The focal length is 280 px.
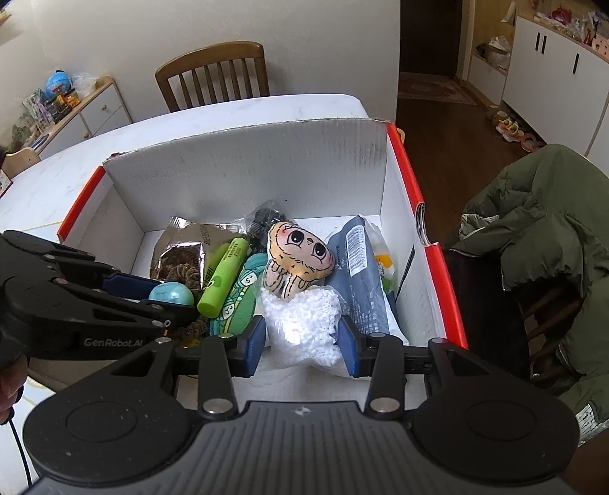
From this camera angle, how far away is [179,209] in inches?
11.08

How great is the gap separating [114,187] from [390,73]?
1.189m

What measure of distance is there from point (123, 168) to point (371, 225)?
236 mm

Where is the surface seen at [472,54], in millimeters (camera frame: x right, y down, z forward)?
(1605, -1882, 1814)

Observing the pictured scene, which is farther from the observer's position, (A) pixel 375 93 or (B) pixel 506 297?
(A) pixel 375 93

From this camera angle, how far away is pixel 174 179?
0.822 feet

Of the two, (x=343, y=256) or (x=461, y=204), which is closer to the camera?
(x=343, y=256)

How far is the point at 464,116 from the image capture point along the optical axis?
1769mm

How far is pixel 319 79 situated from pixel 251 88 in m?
0.298

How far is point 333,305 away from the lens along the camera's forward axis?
14.5 centimetres

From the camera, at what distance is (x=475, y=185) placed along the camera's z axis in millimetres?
1322

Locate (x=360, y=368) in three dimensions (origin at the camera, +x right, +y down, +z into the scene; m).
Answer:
(0.021, 0.040, 0.094)

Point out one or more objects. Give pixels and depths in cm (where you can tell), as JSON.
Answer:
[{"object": "green jacket", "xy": [548, 213]}, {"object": "round-faced plush toy", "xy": [301, 259], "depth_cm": 19.4}, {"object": "wooden chair", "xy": [217, 72], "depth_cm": 94.1}, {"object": "dark blue packet", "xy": [362, 267], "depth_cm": 17.7}, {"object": "green tube", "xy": [225, 274], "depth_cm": 21.0}, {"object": "white cardboard box", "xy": [267, 160], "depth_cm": 23.6}]

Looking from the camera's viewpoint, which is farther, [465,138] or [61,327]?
[465,138]

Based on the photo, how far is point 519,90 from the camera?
1373 millimetres

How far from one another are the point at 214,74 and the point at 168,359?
46.91 inches

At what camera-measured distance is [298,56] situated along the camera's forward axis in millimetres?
960

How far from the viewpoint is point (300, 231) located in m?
0.205
